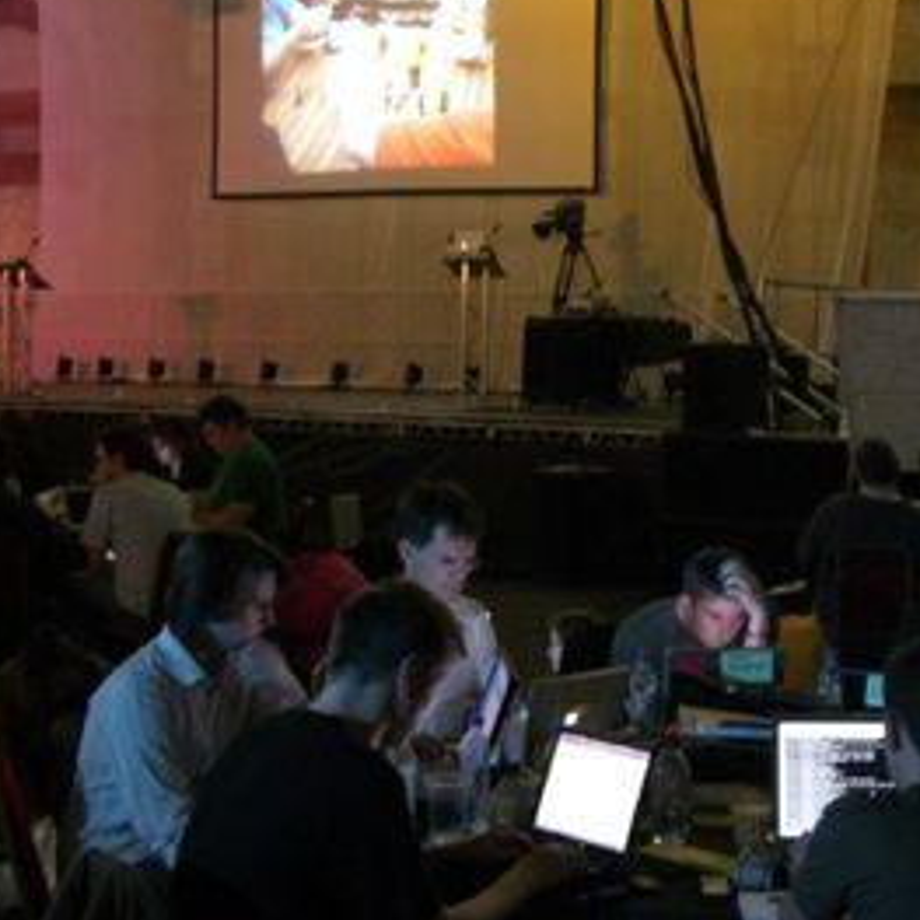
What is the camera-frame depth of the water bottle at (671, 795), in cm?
390.0
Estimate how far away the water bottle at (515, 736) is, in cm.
442.7
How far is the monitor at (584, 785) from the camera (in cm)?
373.0
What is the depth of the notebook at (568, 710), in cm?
439.0
